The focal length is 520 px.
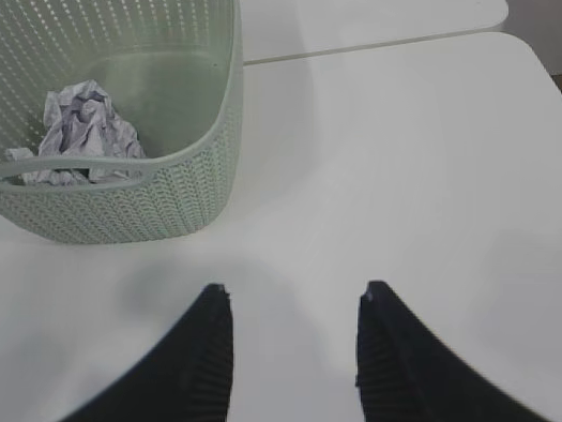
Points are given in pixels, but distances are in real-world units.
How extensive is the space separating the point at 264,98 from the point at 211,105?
1.59 inches

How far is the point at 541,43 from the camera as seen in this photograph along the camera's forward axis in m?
1.18

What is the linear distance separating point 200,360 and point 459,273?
0.810ft

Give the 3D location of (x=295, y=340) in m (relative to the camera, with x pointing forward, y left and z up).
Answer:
(0.289, -0.008, -0.070)

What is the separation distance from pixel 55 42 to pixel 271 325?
0.26m

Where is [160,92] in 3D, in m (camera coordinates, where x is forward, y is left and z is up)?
(0.399, 0.092, 0.090)

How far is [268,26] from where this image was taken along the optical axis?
0.44 meters

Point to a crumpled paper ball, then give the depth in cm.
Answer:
(80, 132), 32.7 cm

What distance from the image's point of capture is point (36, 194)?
0.26 metres

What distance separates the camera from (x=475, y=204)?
330 millimetres

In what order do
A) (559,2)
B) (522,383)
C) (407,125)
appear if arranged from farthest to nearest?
(559,2)
(407,125)
(522,383)

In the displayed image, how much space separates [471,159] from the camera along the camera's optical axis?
1.148ft

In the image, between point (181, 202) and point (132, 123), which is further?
point (132, 123)

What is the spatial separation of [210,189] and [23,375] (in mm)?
139

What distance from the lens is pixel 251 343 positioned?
0.29 meters

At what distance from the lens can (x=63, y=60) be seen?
0.40m

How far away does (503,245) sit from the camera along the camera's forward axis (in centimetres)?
31.2
